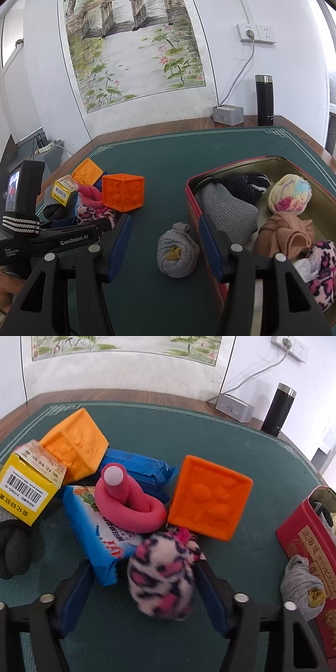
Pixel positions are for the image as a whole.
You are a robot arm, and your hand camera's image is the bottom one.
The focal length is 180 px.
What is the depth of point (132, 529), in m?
0.124
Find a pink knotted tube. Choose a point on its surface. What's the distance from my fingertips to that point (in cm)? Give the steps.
Where the fingertips would meet: pixel (143, 561), depth ≈ 13.1 cm
Pink knotted tube: pixel (130, 499), depth ≈ 12.9 cm
Ahead = object depth - fingertip depth = 12.9 - 13.1 = -0.2 cm
Right of the fingertips ≈ -1.0 cm
Down from the fingertips ≈ -4.6 cm
Straight-line distance = √(ahead² + right² + down²) = √((-0.2)² + (-1.0)² + (-4.6)²) = 4.7 cm
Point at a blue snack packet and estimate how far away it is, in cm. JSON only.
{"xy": [98, 534], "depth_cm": 11.2}
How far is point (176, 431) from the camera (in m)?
0.298
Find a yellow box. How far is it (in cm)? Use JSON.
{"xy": [24, 490], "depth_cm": 10.5}
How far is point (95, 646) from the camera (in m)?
0.095
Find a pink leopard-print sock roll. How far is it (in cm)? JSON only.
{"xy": [162, 575], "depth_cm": 8.9}
